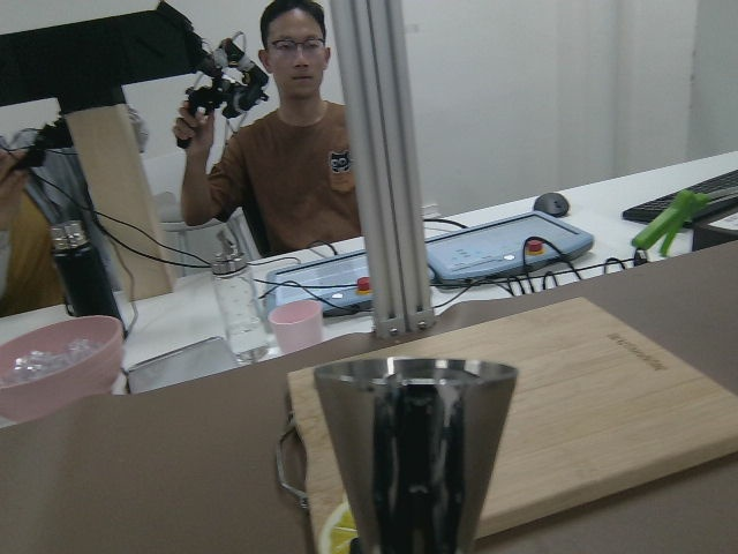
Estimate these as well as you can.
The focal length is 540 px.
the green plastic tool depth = 870 millimeters.
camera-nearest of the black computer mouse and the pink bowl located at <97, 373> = The pink bowl.
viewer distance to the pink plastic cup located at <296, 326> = 733 millimeters.
